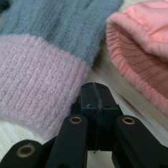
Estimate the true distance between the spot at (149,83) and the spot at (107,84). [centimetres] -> 3.1 cm
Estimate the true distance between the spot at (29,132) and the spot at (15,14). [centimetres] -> 9.7 cm
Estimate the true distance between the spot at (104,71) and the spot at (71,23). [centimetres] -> 4.5 cm
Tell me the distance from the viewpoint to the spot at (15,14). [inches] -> 5.0 in
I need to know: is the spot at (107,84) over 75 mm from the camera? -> Yes
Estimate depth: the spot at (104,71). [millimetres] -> 126 mm
